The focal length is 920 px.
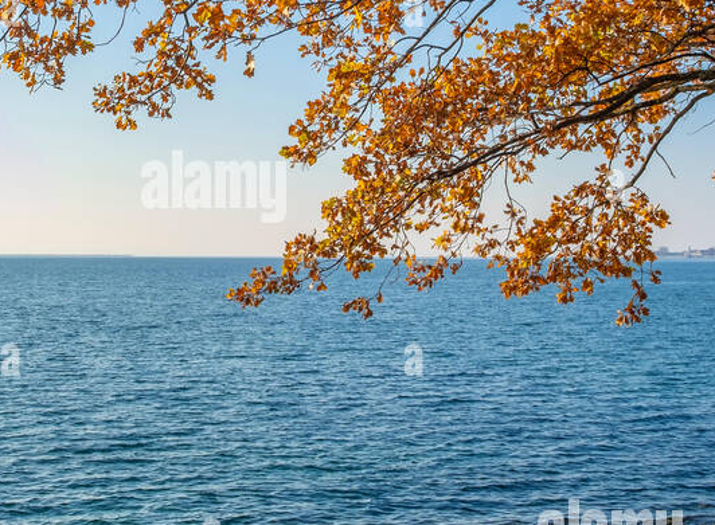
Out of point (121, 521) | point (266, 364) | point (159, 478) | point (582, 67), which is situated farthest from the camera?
point (266, 364)

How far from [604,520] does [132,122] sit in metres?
19.0

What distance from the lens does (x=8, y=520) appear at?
22.7 m

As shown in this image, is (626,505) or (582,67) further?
(626,505)

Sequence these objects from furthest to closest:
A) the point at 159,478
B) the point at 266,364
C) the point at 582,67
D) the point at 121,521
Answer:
the point at 266,364 > the point at 159,478 > the point at 121,521 > the point at 582,67

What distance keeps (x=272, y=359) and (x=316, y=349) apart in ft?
20.3

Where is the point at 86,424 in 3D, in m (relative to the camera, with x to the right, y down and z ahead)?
(-10.47, 6.28, 34.17)

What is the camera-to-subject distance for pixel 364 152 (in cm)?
1002

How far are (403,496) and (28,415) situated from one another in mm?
17427

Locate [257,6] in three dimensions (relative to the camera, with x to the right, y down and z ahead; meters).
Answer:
(-0.97, -2.44, 8.63)

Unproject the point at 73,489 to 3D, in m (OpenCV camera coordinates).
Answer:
(-8.24, 6.58, 25.62)

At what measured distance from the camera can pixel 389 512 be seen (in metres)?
24.5

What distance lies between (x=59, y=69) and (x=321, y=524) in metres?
17.4

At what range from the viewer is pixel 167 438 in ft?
107

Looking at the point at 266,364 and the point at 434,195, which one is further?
the point at 266,364

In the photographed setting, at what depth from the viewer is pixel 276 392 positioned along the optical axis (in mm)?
43101

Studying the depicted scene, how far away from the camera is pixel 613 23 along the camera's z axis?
10.7 meters

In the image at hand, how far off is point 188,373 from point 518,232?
129 feet

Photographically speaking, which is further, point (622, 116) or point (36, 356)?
point (36, 356)

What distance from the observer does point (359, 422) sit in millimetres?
36290

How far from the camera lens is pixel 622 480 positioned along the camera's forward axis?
29.2 meters

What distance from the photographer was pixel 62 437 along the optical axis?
32012 mm

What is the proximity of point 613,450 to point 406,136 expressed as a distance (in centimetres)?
2590
